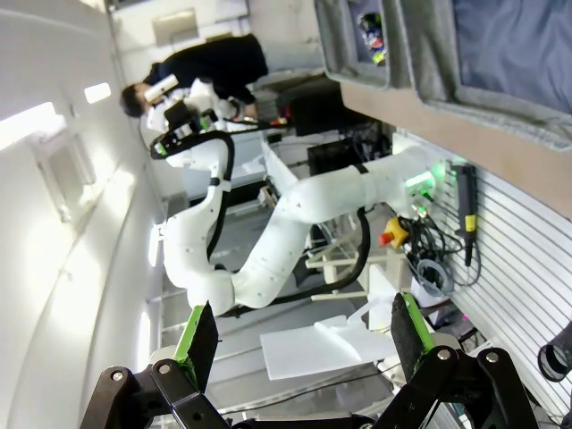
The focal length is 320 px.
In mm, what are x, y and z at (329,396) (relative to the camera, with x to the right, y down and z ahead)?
(517, 2002, 3367)

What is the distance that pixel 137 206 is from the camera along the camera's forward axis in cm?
403.7

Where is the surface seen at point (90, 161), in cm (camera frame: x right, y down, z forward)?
(-196.9, -61.4, 289.4)

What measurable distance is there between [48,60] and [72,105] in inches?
22.91

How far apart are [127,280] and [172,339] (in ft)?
2.691

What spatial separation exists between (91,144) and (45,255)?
167.5 cm

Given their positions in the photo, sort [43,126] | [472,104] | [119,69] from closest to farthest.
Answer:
[472,104]
[43,126]
[119,69]

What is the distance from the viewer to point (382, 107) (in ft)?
2.307

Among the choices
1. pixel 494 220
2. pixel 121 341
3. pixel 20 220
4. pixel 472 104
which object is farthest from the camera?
pixel 121 341

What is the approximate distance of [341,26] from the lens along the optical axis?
69.3 cm

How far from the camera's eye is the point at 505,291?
636 millimetres

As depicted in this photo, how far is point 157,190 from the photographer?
519.1 cm

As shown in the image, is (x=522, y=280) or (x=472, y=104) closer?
(x=472, y=104)

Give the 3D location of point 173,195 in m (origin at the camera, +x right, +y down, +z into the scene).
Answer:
(-1.860, -0.445, 5.303)

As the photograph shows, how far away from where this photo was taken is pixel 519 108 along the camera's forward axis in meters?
0.332

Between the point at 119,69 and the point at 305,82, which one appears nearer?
the point at 305,82

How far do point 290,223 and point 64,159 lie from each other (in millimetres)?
2561

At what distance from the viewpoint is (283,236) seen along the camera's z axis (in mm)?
754

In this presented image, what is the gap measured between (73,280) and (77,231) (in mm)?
460

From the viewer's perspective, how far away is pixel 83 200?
2588 mm

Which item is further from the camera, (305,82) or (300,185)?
(305,82)

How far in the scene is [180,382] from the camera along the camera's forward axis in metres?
0.091

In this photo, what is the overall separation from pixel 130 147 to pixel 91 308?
285.6 centimetres
